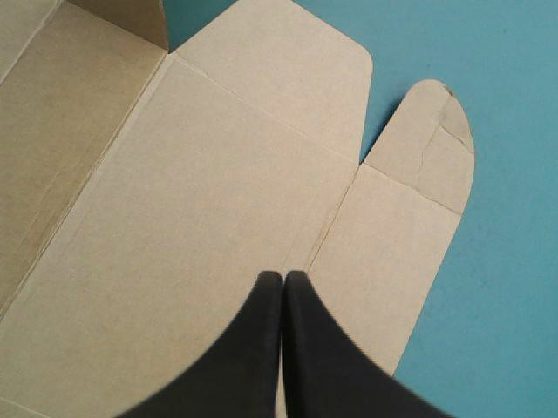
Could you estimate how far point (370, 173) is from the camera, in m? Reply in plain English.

Looks like 0.369 metres.

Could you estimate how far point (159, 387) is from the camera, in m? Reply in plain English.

Looks like 0.320 metres.

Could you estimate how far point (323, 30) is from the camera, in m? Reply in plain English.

Looks like 0.379 metres.

